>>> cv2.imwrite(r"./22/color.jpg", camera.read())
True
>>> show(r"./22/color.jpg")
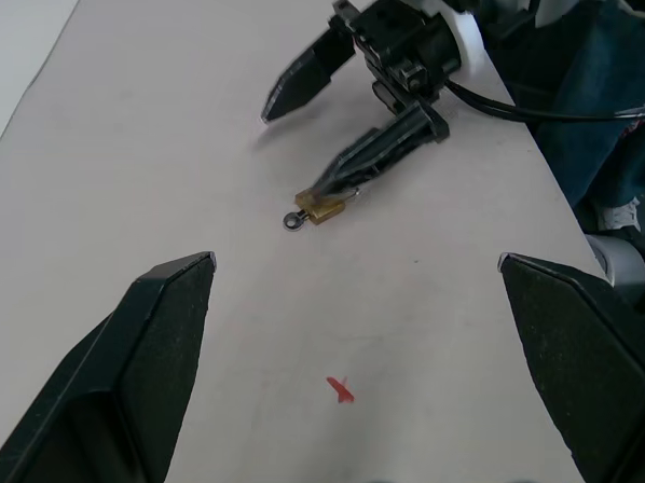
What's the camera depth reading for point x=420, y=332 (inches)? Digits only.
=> 8.4
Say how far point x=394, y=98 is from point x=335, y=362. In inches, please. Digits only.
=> 6.2
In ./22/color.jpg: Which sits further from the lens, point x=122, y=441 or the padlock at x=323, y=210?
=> padlock at x=323, y=210
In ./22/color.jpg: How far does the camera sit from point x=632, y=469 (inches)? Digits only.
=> 2.5
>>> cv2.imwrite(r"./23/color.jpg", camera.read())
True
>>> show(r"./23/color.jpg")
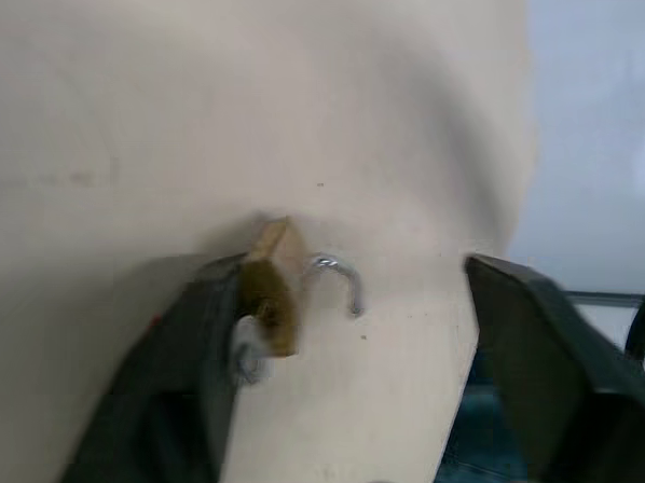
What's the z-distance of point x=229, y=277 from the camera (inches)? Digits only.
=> 3.5
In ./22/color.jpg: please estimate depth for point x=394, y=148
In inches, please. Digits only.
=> 8.8
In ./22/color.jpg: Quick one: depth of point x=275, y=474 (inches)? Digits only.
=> 6.8
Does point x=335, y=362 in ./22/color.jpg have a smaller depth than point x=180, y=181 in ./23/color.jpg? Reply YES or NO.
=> NO.
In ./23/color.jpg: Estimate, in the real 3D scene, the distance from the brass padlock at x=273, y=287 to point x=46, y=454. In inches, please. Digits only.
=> 1.9
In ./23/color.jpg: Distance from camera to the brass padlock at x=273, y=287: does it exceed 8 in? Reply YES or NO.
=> NO.
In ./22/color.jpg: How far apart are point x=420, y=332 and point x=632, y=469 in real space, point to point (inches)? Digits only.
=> 5.9
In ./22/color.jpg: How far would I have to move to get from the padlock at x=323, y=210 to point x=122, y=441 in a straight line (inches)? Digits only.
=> 7.8
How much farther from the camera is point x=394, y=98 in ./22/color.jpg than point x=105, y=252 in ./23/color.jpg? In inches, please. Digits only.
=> 7.1
